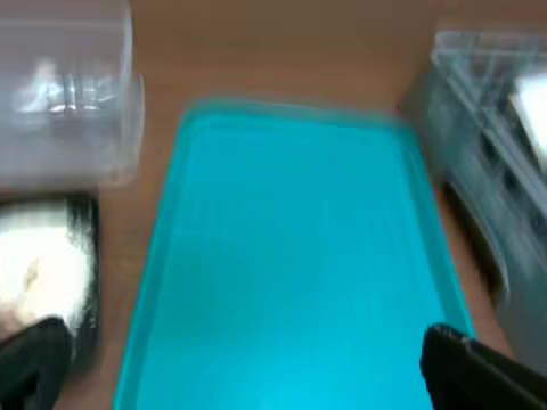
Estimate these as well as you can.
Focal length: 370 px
Q: How should I move, left or right, to get my gripper in line with the grey dish rack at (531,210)?
A: right
Q: if the hand moves 9.4 cm straight ahead, does it still fall short of the grey dish rack
True or false?
A: true
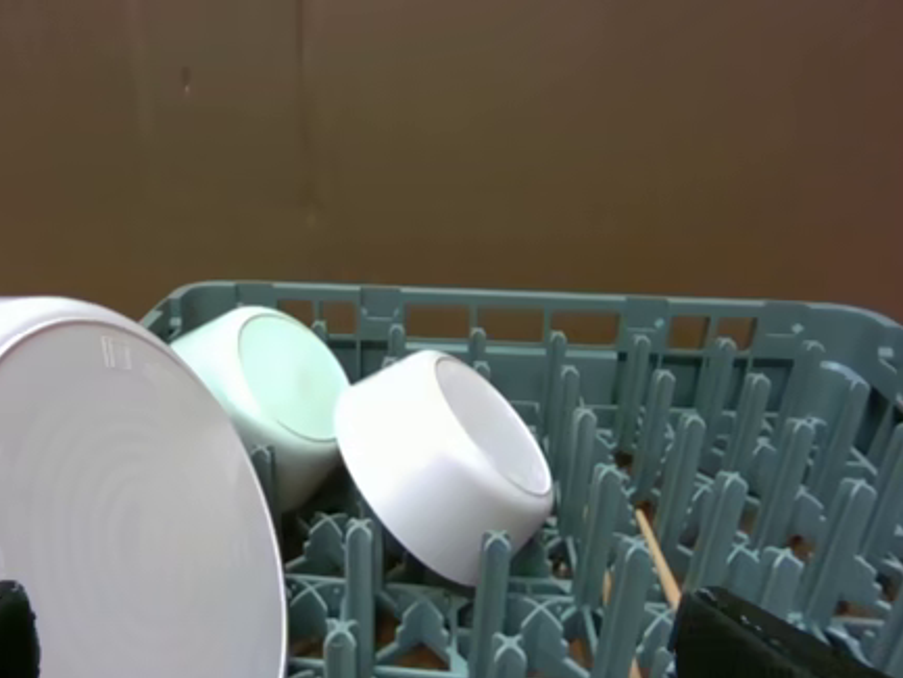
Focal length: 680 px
Q: How should I move, left or right, to get my gripper in line with the dish rack at (781,491)?
A: right
Q: if the hand moves 19 cm straight ahead, does it still fall short of the white plate at (30,457)
True or false?
A: false
